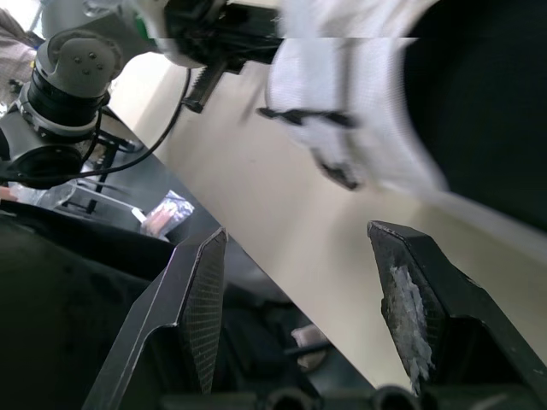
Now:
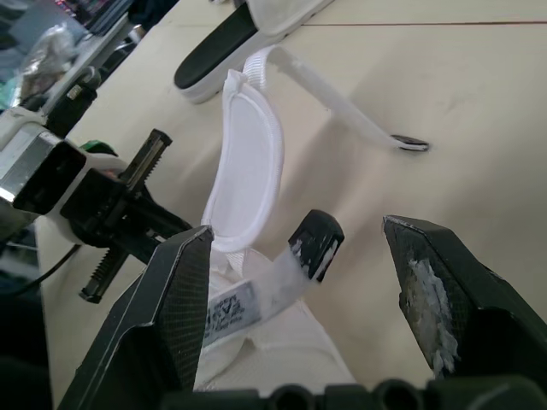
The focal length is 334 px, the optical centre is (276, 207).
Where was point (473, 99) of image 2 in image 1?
out of view
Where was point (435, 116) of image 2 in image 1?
out of view
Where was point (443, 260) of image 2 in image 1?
on the gripper
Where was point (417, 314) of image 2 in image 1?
on the gripper
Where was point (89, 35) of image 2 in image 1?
out of view
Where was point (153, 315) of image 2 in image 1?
on the gripper
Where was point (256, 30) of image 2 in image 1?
out of view
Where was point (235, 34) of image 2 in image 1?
out of view
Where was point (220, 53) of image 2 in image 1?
out of view
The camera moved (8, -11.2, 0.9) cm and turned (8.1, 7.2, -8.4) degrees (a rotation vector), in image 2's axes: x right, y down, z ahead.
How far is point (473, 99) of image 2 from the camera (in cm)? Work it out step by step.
In image 1: out of view, so can't triangulate
Depth by eye ≈ 18.1 cm
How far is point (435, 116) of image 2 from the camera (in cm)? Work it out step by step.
In image 1: out of view, so can't triangulate
Depth by eye ≈ 18.8 cm
